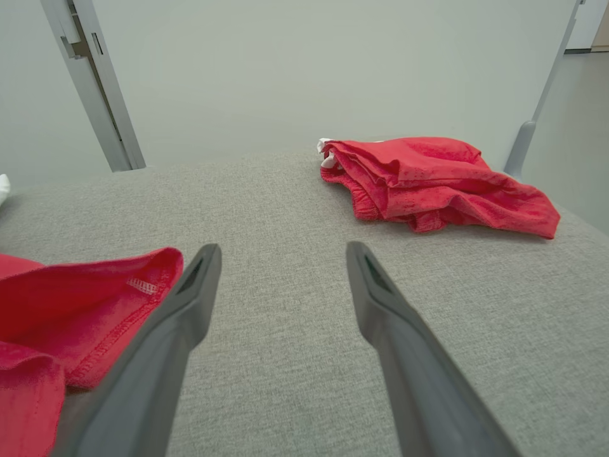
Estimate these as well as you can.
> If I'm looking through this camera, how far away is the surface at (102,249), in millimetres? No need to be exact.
about 236 mm
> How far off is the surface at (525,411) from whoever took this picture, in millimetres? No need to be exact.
about 159 mm
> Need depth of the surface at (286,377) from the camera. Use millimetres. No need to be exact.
about 166 mm
